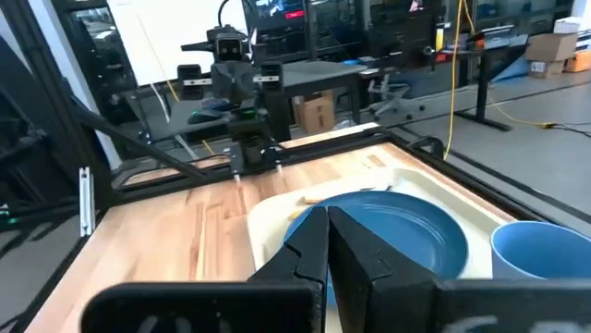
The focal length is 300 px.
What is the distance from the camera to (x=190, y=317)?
0.114ft

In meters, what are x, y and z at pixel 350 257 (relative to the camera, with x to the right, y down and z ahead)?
(0.012, 0.022, 0.073)

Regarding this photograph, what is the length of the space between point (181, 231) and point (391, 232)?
38.7 centimetres

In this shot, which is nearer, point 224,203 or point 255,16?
point 224,203

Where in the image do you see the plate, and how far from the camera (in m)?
(405, 230), 0.467 m

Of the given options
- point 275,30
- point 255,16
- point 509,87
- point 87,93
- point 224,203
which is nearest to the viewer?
point 224,203

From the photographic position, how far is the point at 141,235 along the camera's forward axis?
0.58 m

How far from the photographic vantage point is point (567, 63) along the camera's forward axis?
447.9cm

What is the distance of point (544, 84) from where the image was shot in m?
4.22

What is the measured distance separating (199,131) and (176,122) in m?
0.13

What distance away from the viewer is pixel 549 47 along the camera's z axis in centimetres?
441.1

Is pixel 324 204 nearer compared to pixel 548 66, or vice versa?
pixel 324 204

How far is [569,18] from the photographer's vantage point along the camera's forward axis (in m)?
4.34

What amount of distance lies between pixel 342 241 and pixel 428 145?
2.332 feet

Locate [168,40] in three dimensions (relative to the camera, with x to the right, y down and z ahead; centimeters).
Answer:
(-127.9, -121.4, 287.3)

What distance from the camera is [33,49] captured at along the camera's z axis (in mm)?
570

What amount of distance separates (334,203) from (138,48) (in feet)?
10.02

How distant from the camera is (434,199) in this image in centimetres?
53.6
